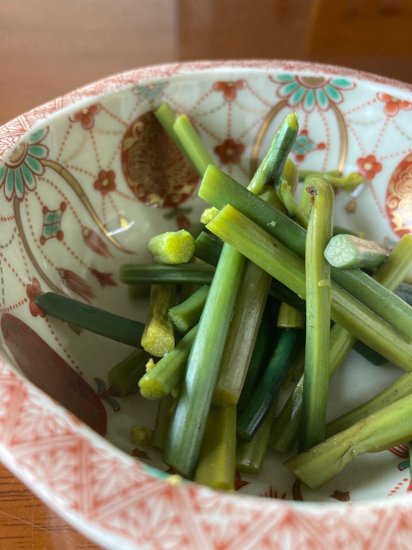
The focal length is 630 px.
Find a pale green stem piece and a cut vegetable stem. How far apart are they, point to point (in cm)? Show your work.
Pale green stem piece: pixel (354, 252), depth ≈ 9.0 cm
Cut vegetable stem: pixel (316, 314), depth ≈ 8.9 cm
Difference across the image ≈ 1.0 cm
Depth difference = 9.0 − 8.9 = 0.1 cm
Straight-line distance = √(difference across the image² + depth difference²) = √(1.0² + 0.1²) = 1.0 cm
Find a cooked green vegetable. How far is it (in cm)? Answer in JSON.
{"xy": [214, 321], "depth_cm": 8.8}
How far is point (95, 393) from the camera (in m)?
0.10
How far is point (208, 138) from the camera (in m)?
0.13
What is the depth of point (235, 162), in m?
0.13
